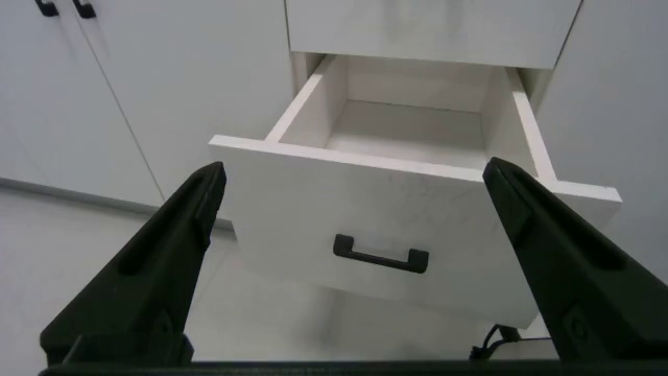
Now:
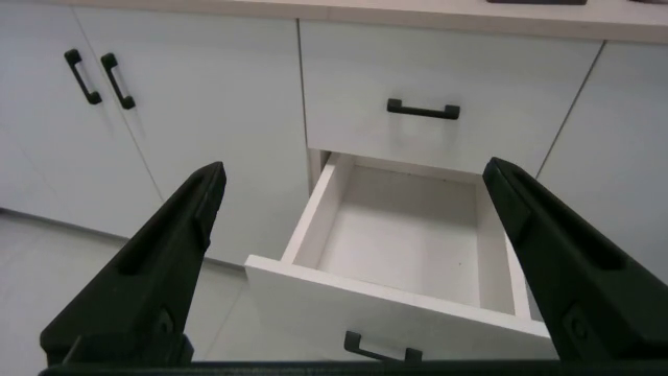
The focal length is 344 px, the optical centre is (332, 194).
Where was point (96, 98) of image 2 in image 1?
[51, 10]
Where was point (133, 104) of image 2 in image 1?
[93, 14]
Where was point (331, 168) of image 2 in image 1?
[319, 77]
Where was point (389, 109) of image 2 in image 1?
out of view
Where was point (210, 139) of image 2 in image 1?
[182, 52]
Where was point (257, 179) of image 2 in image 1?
[237, 100]
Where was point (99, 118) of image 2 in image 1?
[57, 36]
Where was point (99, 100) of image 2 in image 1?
[55, 13]
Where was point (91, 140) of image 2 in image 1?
[52, 69]
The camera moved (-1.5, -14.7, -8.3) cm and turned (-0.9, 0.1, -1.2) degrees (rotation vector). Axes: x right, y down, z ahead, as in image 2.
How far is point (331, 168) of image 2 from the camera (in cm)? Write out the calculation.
Same point in image 1: (319, 77)
Lens distortion: small
Corrected for the turn = (319, 77) rotated by (0.9, -0.1, 1.2) degrees = (321, 71)
Disparity in y = 71 - 168 = -97 px
Pixels from centre = 71 - 194 = -123 px
Depth = (focal length * move down - pixels from centre * move ahead) / disparity = (344 * (-14.7) - (-123) * (-8.3)) / (-97) = (-5056.8 - 1020.9) / (-97) = -6077.7 / (-97) = 62.7 cm
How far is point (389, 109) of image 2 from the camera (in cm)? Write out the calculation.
Same point in image 1: out of view, so can't triangulate
Depth by eye ~ 49.9 cm
